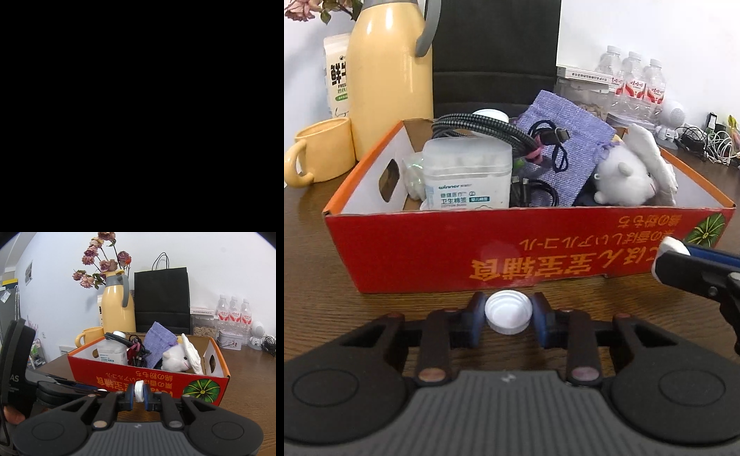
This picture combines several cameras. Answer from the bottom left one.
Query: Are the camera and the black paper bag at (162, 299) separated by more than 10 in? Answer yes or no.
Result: Yes
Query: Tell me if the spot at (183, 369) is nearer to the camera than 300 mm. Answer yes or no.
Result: Yes
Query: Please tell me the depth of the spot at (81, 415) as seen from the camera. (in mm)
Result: Approximately 61 mm
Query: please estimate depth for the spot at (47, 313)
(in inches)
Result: Approximately 43.7 in
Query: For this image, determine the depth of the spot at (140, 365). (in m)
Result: Approximately 0.311 m
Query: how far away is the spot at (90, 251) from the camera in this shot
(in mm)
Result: Approximately 389 mm
